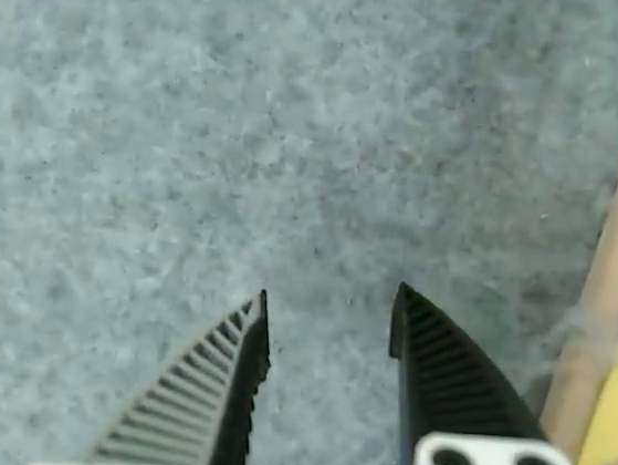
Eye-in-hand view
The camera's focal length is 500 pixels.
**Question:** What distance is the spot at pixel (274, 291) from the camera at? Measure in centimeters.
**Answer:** 15.7

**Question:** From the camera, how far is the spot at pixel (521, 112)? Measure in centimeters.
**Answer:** 15.9

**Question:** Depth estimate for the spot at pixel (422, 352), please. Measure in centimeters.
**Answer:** 10.3

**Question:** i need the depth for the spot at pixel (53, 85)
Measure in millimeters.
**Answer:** 159

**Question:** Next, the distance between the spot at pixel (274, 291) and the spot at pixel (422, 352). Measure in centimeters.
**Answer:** 6.4

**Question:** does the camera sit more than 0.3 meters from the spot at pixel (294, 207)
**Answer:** No.

